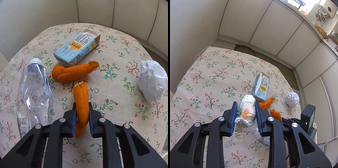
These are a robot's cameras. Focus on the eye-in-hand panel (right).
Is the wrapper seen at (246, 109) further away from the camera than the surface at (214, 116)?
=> No.
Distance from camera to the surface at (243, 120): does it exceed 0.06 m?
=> Yes.
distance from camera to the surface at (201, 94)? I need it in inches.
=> Around 8.6 in.
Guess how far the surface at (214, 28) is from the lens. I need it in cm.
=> Its depth is about 57.4 cm.
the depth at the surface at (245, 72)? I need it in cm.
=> About 34.2 cm from the camera.
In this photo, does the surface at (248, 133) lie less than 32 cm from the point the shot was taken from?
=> Yes.
